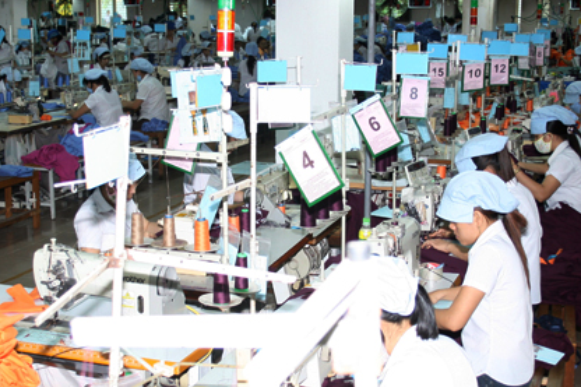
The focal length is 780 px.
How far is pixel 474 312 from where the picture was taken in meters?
3.35

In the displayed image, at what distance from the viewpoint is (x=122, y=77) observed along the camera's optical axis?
15295 mm

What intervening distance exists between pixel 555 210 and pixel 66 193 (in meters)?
6.17

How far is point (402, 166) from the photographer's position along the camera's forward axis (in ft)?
20.8

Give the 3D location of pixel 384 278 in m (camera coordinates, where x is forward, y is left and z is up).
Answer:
(2.14, -0.26, -0.23)

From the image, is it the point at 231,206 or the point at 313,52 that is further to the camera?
the point at 313,52

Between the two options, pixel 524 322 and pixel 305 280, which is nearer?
pixel 524 322

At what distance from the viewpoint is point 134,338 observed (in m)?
1.13

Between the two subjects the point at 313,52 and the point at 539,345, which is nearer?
the point at 539,345

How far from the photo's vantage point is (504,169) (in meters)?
4.80

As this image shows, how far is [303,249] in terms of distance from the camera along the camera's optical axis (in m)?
5.10

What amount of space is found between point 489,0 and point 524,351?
13856mm

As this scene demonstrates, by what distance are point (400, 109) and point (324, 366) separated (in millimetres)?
3305

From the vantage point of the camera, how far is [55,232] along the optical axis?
812 cm

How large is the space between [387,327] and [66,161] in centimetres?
697

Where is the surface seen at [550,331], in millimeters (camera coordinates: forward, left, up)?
(4403, -1460, -776)

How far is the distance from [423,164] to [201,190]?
5.58 feet

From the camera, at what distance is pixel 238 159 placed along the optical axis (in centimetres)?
1198

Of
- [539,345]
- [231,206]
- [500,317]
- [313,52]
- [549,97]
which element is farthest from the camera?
[549,97]

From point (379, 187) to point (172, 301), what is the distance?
2.82 metres

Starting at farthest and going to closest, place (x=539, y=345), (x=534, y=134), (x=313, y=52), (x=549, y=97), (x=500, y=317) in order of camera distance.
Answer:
(x=549, y=97)
(x=313, y=52)
(x=534, y=134)
(x=539, y=345)
(x=500, y=317)

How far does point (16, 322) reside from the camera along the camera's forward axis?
3603 mm

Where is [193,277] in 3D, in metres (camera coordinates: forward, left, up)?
(4.23, 0.53, -0.45)
